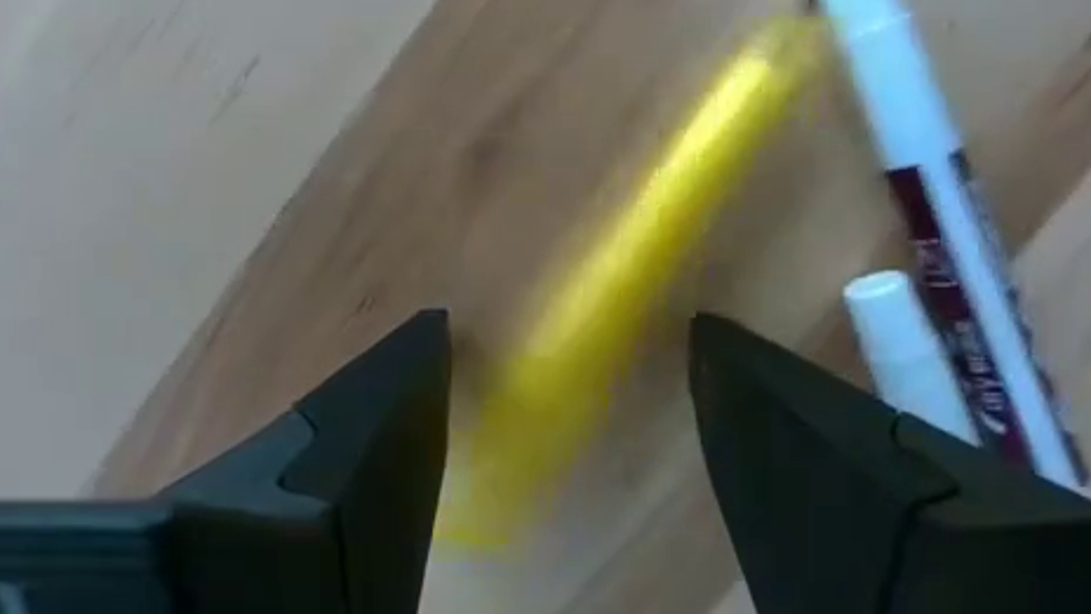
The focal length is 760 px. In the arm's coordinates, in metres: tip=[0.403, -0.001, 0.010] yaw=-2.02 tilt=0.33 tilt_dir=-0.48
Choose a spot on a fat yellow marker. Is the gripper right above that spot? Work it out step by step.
Fat yellow marker: at (546, 401)
Going straight down, the gripper lands at: (584, 355)
Offset right in the picture ≈ -0.005 m
Offset up in the picture ≈ -0.007 m
Picture right, in the arm's axes = (cos(yaw), sin(yaw)) = (cos(-2.02), sin(-2.02)) = (-0.434, -0.901)
Picture up, in the arm's axes = (-sin(yaw), cos(yaw)) = (0.901, -0.434)
Move = offset right · picture right + offset up · picture up = -0.005 · (-0.434, -0.901) + (-0.007) · (0.901, -0.434) = (-0.004, 0.008) m
New position = tip + move = (0.403, -0.001) + (-0.004, 0.008) = (0.399, 0.007) m
Distance to move = √((-0.004)² + 0.008²) = 0.009 m
Lined up (within 0.02 m)? 0.009 < 0.02, so yes
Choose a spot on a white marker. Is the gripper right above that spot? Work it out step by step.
White marker: at (969, 295)
Going straight down, the gripper lands at: (584, 355)
Offset right in the picture ≈ 0.051 m
Offset up in the picture ≈ 0.009 m
Picture right, in the arm's axes = (cos(yaw), sin(yaw)) = (cos(-2.02), sin(-2.02)) = (-0.434, -0.901)
Picture up, in the arm's axes = (-sin(yaw), cos(yaw)) = (0.901, -0.434)
Move = offset right · picture right + offset up · picture up = 0.051 · (-0.434, -0.901) + 0.009 · (0.901, -0.434) = (-0.014, -0.050) m
New position = tip + move = (0.403, -0.001) + (-0.014, -0.050) = (0.389, -0.051) m
Distance to move = √((-0.014)² + (-0.050)²) = 0.052 m
Lined up (within 0.02 m)? 0.052 ≥ 0.02, so no
